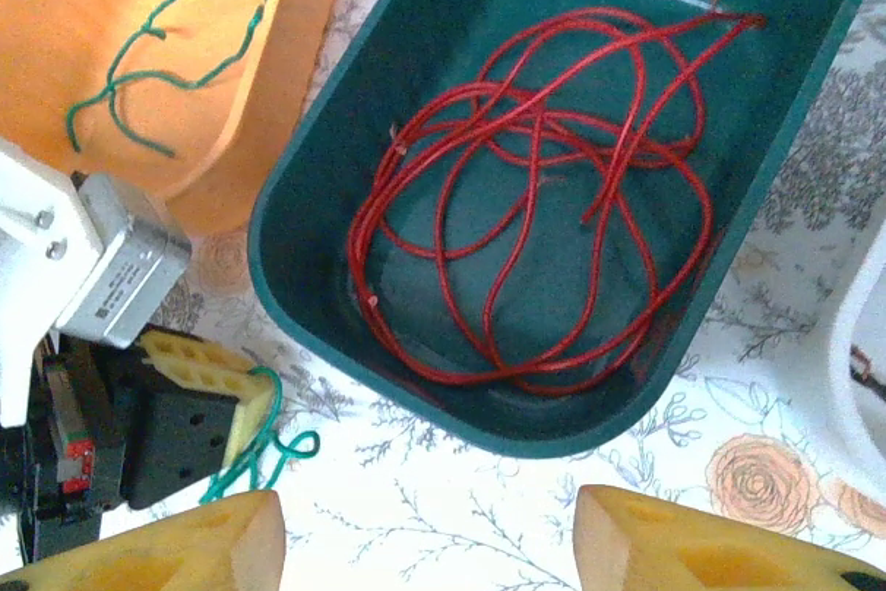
fingertips—the teal tray at pixel (317, 285) distance? Round it. Spell it out.
Seven inches.
Whether the orange tray at pixel (38, 37) is to the gripper's right.
No.
Say whether I should move up or down, in my camera's view, to point at the orange tray at pixel (38, 37).
Up.
Determine the axial distance between the fingertips and the orange tray at pixel (38, 37). Round it. Spell it out.
Eleven inches.
